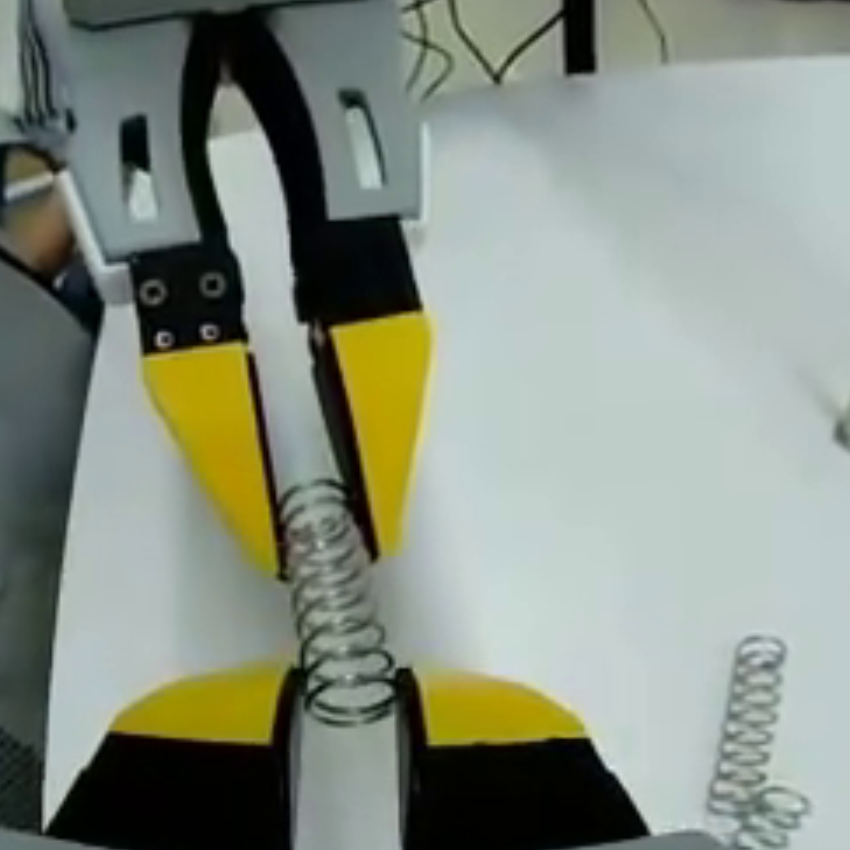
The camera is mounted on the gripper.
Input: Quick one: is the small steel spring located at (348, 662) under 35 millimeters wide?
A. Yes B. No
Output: A. Yes
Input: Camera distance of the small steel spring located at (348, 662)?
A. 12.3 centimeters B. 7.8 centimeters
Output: A. 12.3 centimeters
